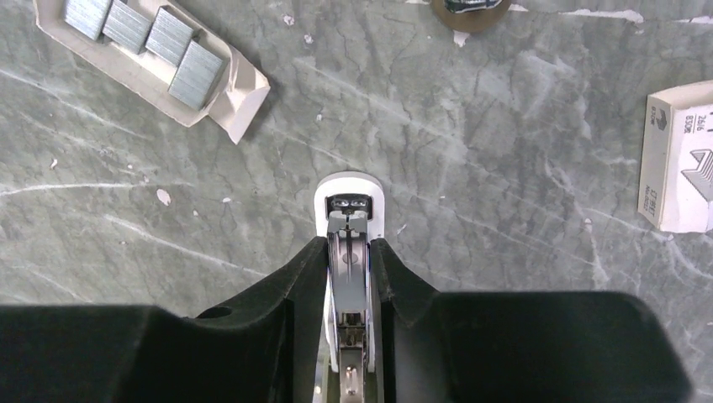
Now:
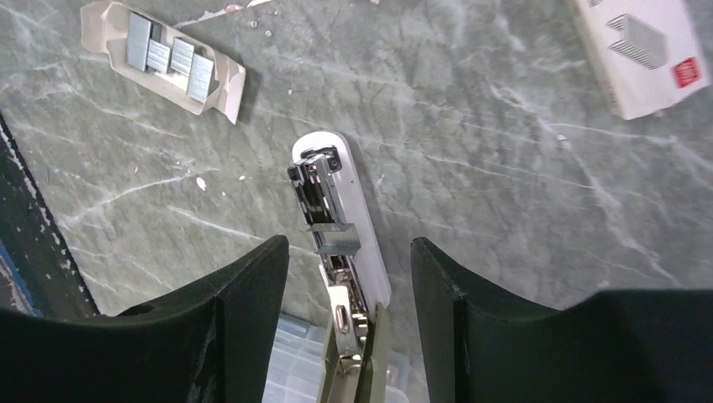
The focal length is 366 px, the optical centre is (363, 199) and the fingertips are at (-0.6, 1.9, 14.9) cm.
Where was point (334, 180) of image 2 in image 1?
[367, 232]
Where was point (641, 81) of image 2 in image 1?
[692, 208]
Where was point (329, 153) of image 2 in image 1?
[363, 201]
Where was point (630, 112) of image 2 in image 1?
[666, 226]
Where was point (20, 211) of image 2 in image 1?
out of view
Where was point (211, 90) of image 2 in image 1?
[209, 94]
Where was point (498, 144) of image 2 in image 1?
[530, 217]
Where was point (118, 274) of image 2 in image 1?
[4, 283]
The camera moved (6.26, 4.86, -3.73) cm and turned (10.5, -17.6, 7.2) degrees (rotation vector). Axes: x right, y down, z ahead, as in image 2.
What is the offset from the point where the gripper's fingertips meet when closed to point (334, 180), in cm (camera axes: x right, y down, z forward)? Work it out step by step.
Match in image 1: (367, 232)
Lens distortion: small
Without the rotation = (367, 232) rotated by (-10.5, 17.6, -7.2) degrees = (495, 297)
Disparity in x = 495 − 334 = 161 px
Pixels from centre = 495 − 363 = 132 px
Depth = (focal length × move right − pixels from centre × move ahead) / disparity = (366 × 6.26 − 132 × (-3.73)) / 161 = (2291.16 − (-492.36)) / 161 = 2783.52 / 161 = 17.3 cm
Right of the camera = (x − centre x) × depth / focal length = (334 − 363) × 17.3 / 366 = -1.4 cm
Down from the camera = (y − centre y) × depth / focal length = (180 − 199) × 17.3 / 366 = -0.9 cm
Offset = (right, down, depth) − fingertips = (-1.4, -0.9, 17.3) − (-0.6, 1.9, 14.9) = (-0.8, -2.8, 2.4) cm
Between the fingers? no
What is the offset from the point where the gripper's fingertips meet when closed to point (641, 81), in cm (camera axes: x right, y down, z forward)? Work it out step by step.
Match in image 1: (692, 208)
Lens distortion: small
Without the rotation = (692, 208) rotated by (-10.5, 17.6, -7.2) degrees = (996, 225)
Disparity in x = 996 − 641 = 355 px
Pixels from centre = 996 − 363 = 633 px
Depth = (focal length × move right − pixels from centre × move ahead) / disparity = (366 × 6.26 − 633 × (-3.73)) / 355 = (2291.16 − (-2361.09)) / 355 = 4652.25 / 355 = 13.1 cm
Right of the camera ≈ 10.1 cm
Down from the camera ≈ -4.3 cm
Offset = (right, down, depth) − fingertips = (10.1, -4.3, 13.1) − (-0.6, 1.9, 14.9) = (10.7, -6.2, -1.8) cm
Between the fingers? no
